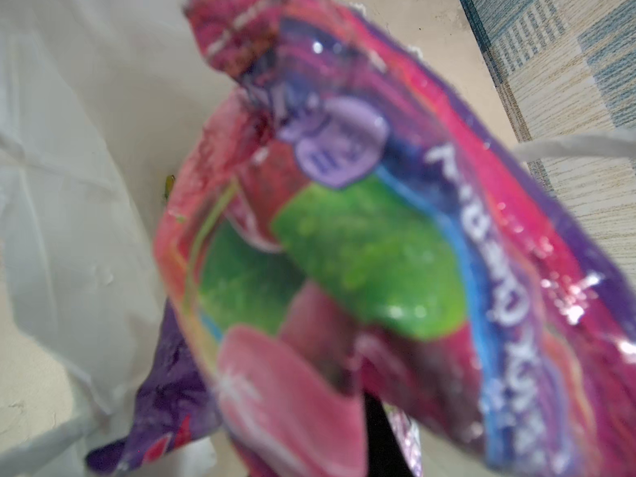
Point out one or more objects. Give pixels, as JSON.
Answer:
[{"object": "purple-pink cherry packet", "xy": [378, 250]}]

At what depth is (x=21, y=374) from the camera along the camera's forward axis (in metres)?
0.281

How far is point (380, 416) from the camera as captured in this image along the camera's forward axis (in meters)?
0.061

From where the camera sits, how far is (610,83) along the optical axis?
0.361 meters

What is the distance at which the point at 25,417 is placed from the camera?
0.915 feet

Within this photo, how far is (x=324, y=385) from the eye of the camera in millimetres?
56

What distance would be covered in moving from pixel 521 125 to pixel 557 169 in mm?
95

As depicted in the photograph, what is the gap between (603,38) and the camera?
13.81 inches

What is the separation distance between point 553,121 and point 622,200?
15.4 centimetres

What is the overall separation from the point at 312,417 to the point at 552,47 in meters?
0.600

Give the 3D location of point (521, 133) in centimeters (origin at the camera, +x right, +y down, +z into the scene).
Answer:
(36.8, -17.7, 47.4)

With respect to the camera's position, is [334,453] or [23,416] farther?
[23,416]

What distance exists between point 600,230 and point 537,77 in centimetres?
26.1

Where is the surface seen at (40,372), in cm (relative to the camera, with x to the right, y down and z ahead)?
(-27.2, 12.4, 28.5)

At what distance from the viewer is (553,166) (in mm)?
462

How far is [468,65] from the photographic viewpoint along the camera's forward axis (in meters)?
0.453

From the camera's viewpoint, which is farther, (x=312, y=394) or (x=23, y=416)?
(x=23, y=416)
